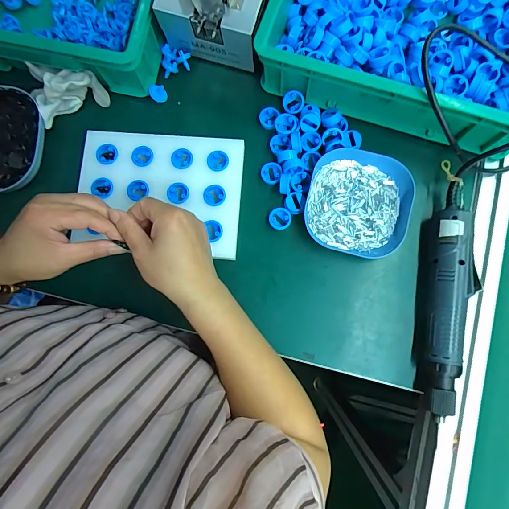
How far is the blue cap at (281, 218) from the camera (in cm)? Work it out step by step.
Edges: (267, 218), (291, 218)
Real size parallel to the image plane ≈ 3.0 cm
Size in the image = 291 - 267 = 24 px
Focal length ≈ 340 px
Depth = focal length · real size / size in the image = 340 · 3.0 / 24 = 42.5 cm
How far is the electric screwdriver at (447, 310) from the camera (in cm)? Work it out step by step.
Edges: (454, 204), (441, 416)
Real size parallel to the image plane ≈ 24.3 cm
Size in the image = √((454 - 441)² + (416 - 204)²) = 212 px
Depth = focal length · real size / size in the image = 340 · 24.3 / 212 = 39.0 cm
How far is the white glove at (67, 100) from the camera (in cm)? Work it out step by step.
Edges: (31, 95), (110, 96)
Real size parallel to the image plane ≈ 10.1 cm
Size in the image = √((110 - 31)² + (96 - 95)²) = 79 px
Depth = focal length · real size / size in the image = 340 · 10.1 / 79 = 43.5 cm
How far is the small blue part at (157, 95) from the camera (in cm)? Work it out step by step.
Edges: (148, 94), (167, 94)
Real size parallel to the image plane ≈ 2.5 cm
Size in the image = 167 - 148 = 19 px
Depth = focal length · real size / size in the image = 340 · 2.5 / 19 = 44.7 cm
